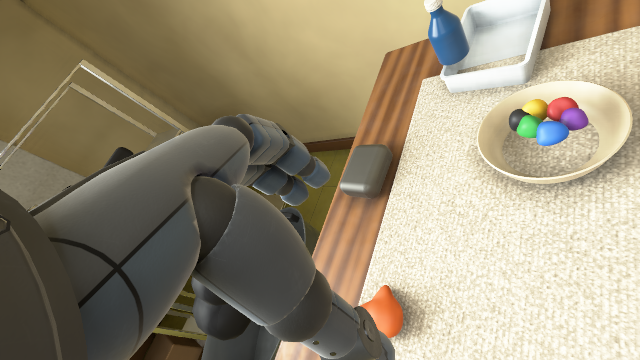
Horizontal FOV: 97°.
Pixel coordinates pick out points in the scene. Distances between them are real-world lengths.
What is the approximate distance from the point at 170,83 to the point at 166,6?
746 millimetres

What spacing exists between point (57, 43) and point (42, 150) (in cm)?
69.2

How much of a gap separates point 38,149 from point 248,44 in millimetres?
1528

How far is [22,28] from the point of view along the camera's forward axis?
1702 mm

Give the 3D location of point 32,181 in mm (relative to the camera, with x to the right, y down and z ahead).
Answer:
(-1631, 9, 1610)

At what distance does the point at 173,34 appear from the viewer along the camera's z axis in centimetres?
147.6

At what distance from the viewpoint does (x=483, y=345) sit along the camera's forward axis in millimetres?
357

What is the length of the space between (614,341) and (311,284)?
39.7 centimetres

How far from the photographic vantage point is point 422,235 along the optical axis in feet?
1.56

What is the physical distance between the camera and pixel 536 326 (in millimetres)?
335

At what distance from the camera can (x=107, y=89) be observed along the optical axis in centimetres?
200.1

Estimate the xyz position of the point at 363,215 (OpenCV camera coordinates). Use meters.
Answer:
(0.091, 0.074, 0.592)

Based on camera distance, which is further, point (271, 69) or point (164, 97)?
point (164, 97)

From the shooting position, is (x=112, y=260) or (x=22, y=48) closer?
(x=112, y=260)

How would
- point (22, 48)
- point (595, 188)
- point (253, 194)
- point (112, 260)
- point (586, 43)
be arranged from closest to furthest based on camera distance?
point (112, 260), point (253, 194), point (595, 188), point (586, 43), point (22, 48)

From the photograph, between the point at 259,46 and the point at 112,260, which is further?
the point at 259,46

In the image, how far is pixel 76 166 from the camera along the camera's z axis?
188.3 centimetres

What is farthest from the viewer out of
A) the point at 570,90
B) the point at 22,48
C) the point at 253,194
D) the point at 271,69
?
the point at 22,48

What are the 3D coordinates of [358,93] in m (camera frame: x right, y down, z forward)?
(0.188, -0.422, 1.385)

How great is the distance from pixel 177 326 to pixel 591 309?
7.901ft

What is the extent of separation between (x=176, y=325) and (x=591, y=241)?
96.40 inches

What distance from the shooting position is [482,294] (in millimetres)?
384

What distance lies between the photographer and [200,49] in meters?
1.51
